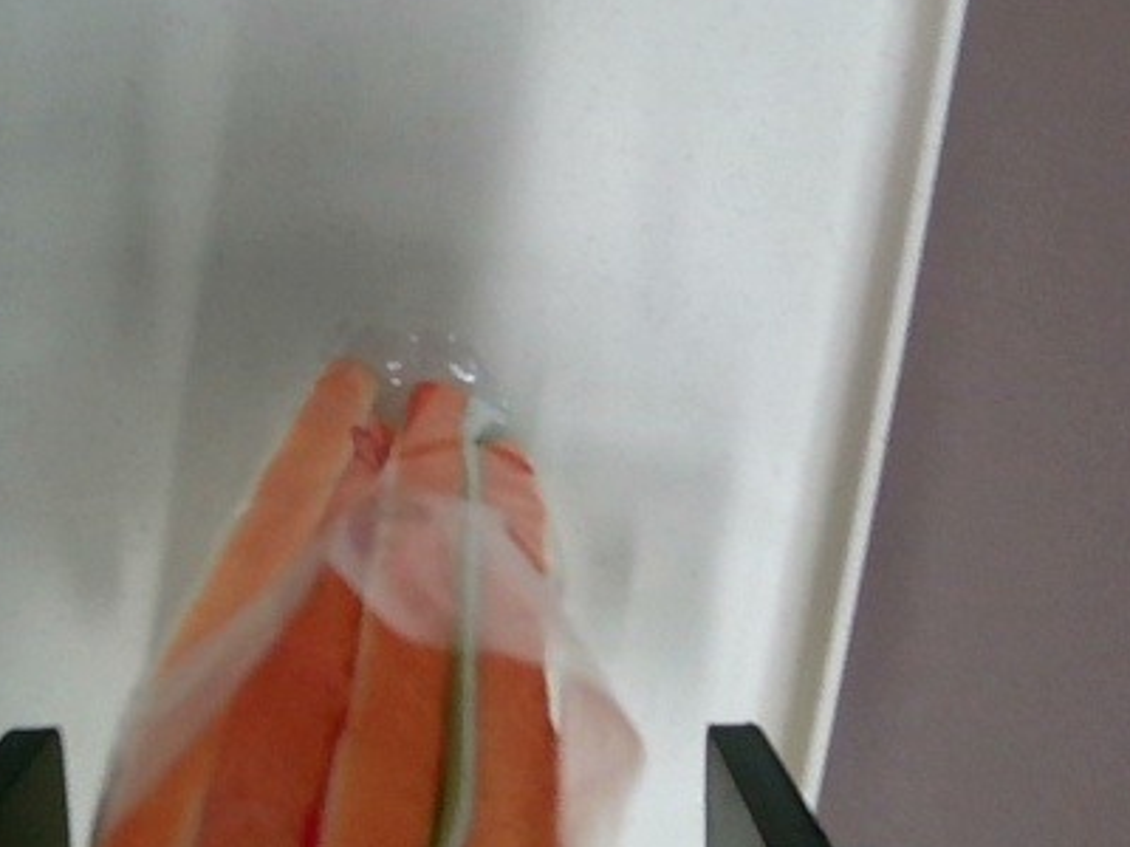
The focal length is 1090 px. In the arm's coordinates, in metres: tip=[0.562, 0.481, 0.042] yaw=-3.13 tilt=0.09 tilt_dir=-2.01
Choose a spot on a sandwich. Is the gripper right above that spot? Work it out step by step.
Sandwich: at (371, 755)
Where the gripper would land: (395, 736)
Offset right in the image ≈ -0.002 m
Offset up in the image ≈ 0.011 m
Image right, in the arm's axes = (cos(yaw), sin(yaw)) = (cos(-3.13), sin(-3.13)) = (-1.000, -0.012)
Image up, in the arm's axes = (-sin(yaw), cos(yaw)) = (0.012, -1.000)
Move = offset right × image right + offset up × image up = -0.002 × (-1.000, -0.012) + 0.011 × (0.012, -1.000) = (0.002, -0.011) m
New position = tip + move = (0.562, 0.481) + (0.002, -0.011) = (0.564, 0.470) m
Distance to move = √(0.002² + (-0.011)²) = 0.011 m
Lined up (within 0.02 m)? 0.011 < 0.02, so yes
